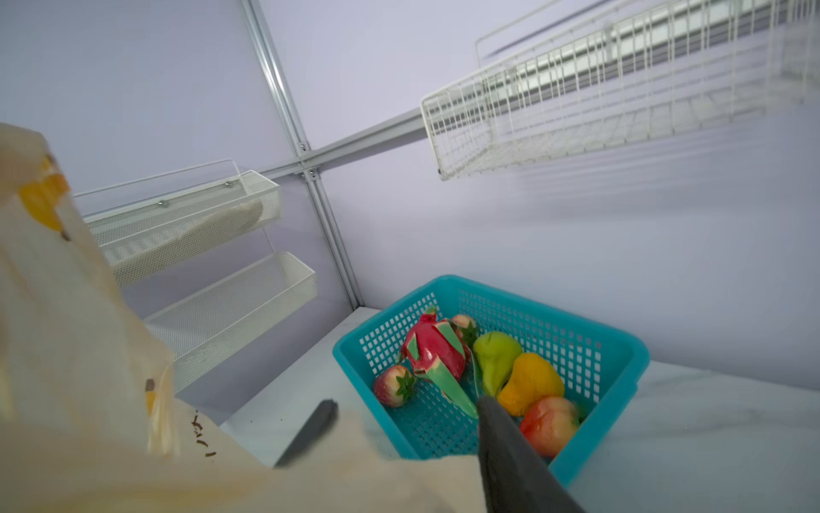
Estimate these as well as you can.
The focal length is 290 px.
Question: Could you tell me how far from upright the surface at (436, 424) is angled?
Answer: About 87 deg

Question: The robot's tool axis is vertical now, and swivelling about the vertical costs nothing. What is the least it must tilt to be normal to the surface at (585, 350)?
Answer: About 76 deg

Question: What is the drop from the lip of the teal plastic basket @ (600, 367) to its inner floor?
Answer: About 4.0 inches

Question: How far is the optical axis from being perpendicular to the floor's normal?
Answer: About 20 deg

